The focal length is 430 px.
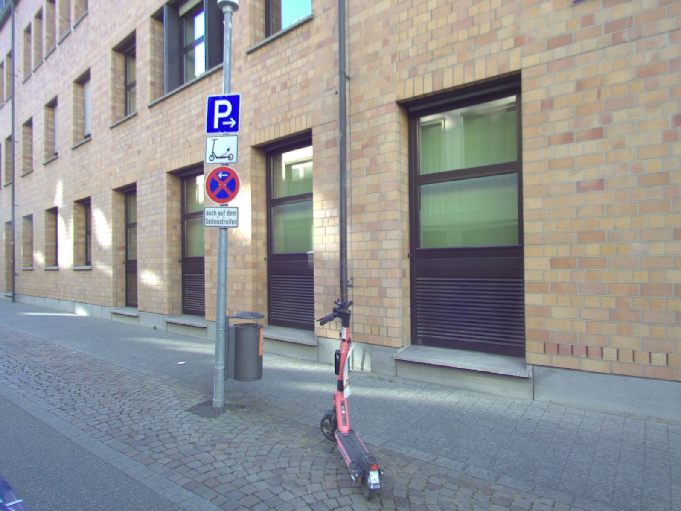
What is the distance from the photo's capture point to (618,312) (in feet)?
13.8

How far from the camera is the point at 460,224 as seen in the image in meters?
5.67

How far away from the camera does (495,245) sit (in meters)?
5.20

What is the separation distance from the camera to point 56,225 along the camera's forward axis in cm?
1526

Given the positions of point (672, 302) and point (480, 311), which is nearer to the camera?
point (672, 302)

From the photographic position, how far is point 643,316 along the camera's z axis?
4.13m

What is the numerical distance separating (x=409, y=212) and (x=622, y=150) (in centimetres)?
236

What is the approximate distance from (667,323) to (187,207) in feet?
28.7

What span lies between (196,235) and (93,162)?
493 cm

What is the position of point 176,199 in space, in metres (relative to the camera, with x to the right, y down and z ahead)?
(-3.72, -1.25, 9.49)

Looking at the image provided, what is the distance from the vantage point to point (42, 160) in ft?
50.1

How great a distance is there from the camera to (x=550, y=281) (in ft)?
15.0

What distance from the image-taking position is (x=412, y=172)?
19.0ft

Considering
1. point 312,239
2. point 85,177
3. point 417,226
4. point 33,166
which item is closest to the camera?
point 417,226

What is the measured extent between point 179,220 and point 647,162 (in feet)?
27.8

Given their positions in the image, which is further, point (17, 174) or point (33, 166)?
point (17, 174)

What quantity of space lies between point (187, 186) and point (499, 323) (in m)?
7.46

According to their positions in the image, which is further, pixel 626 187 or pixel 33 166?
pixel 33 166

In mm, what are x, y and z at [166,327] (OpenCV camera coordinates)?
(-3853, 1541, 9204)

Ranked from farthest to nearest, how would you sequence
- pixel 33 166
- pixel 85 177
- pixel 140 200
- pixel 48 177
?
pixel 33 166 > pixel 48 177 > pixel 85 177 > pixel 140 200

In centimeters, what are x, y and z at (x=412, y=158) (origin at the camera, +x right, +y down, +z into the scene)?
(97, -128, 581)

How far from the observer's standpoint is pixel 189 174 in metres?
9.15

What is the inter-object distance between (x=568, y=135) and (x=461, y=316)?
7.65 ft
